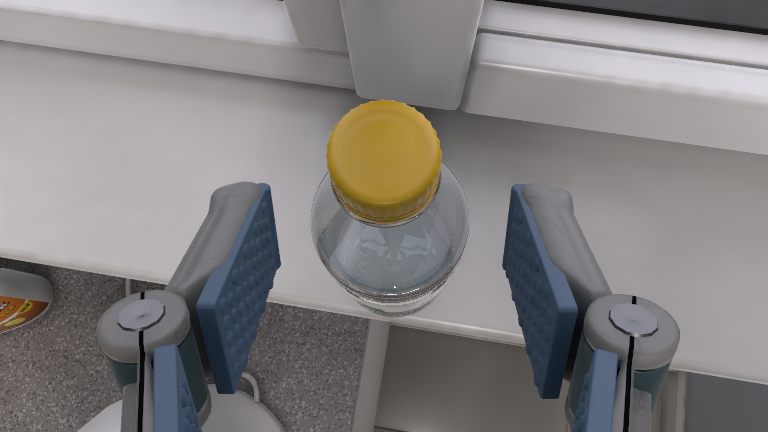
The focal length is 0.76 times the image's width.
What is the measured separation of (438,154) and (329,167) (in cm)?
2.9

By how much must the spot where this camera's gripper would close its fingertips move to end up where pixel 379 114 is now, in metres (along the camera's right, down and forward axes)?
(-0.002, -0.036, 0.021)

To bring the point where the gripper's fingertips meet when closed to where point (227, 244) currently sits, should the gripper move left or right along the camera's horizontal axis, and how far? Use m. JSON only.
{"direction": "left", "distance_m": 0.033}

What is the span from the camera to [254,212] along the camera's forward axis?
13.0 centimetres

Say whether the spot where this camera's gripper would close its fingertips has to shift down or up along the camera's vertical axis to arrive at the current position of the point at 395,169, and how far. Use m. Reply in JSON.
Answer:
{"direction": "up", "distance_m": 0.021}

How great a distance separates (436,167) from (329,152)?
0.029 metres

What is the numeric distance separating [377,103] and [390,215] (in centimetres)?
3.0

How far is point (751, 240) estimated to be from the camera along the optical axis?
36.2cm

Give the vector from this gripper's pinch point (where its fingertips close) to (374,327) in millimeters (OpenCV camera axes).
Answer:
(-14, 146, 679)

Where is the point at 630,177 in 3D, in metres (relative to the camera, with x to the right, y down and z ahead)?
(0.157, -0.024, 0.374)

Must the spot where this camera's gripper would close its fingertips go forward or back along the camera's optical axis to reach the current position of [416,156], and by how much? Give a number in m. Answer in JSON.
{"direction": "forward", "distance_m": 0.018}

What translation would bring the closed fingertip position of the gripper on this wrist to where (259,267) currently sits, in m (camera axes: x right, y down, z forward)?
(-0.030, 0.003, -0.003)

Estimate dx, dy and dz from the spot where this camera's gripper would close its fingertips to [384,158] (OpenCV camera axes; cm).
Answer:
(-0.1, -2.4, 1.8)

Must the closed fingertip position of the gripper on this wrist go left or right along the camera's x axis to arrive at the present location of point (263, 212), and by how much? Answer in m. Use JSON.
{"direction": "left", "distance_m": 0.029}

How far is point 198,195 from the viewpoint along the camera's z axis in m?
0.380

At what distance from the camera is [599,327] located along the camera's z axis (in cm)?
9.7

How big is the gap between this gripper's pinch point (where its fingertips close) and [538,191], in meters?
0.037

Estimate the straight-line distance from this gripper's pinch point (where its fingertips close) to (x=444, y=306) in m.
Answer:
0.231

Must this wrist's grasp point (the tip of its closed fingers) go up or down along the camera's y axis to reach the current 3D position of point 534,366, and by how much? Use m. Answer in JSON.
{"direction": "down", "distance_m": 0.022}

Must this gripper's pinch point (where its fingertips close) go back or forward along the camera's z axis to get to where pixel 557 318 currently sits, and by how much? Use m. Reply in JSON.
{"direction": "back", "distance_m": 0.033}
